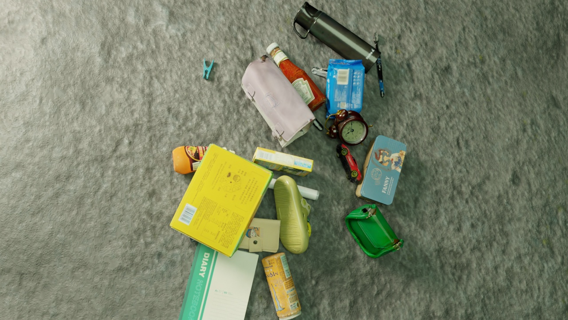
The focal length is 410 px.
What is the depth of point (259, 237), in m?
0.96
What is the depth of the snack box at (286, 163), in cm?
99.4
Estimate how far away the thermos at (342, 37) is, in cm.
109.1
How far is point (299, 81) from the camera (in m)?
1.03
